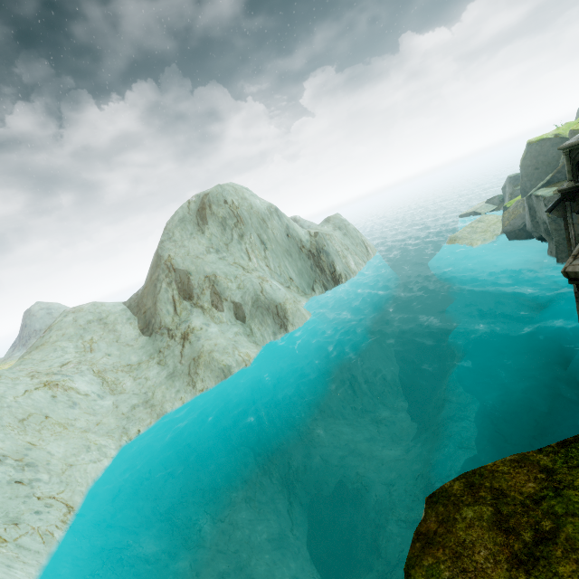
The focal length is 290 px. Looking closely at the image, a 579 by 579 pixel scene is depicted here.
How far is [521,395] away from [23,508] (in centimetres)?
2198

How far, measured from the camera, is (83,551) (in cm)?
1123

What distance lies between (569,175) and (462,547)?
11696 mm

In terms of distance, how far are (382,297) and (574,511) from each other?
30136 mm

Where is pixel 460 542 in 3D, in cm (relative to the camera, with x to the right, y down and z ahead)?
(162, 240, 275)

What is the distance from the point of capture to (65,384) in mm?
16953

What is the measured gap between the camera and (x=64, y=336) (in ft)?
69.9

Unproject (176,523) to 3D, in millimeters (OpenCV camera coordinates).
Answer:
(-5340, 11088, 13727)

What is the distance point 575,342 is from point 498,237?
13.1m

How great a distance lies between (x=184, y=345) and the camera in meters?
20.3

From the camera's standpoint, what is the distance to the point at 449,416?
14.8 m

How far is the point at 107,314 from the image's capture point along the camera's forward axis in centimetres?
2355

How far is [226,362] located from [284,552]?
10.3m

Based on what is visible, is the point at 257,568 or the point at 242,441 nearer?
the point at 257,568

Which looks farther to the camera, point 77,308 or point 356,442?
point 77,308

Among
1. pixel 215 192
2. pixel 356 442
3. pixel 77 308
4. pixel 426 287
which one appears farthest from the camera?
pixel 426 287

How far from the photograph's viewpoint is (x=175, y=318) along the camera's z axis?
22.2 metres

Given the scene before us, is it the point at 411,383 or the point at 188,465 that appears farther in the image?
the point at 411,383

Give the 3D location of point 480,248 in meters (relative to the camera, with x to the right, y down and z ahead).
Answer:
(16.03, -3.45, 24.25)

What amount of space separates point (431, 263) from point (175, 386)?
27.6 meters

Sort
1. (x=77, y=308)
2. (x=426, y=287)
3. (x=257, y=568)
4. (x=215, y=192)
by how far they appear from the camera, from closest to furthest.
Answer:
1. (x=257, y=568)
2. (x=77, y=308)
3. (x=215, y=192)
4. (x=426, y=287)

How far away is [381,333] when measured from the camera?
28.2 metres

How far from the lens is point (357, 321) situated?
90.3ft
